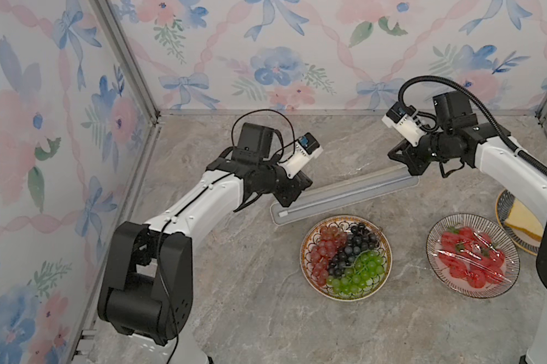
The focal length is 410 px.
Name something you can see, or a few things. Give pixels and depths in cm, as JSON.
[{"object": "round plate with grapes", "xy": [343, 254], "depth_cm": 90.1}, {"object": "mixed colour grapes", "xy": [341, 254], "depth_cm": 90.2}]
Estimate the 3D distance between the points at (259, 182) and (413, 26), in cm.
60.5
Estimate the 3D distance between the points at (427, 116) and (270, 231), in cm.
45.8
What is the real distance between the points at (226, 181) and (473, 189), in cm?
69.3
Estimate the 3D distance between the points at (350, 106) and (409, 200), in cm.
36.9
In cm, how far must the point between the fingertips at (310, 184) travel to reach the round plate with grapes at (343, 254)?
16.9
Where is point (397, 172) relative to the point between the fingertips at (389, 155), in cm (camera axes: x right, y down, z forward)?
2.4, 4.0, 3.7
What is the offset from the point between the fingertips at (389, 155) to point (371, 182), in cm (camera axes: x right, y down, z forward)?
-3.8, 6.3, 3.0
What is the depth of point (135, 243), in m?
0.479
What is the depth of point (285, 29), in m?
1.058
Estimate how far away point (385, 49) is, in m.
1.103
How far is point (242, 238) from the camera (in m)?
0.976
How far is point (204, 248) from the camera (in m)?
0.952
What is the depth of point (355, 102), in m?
1.252
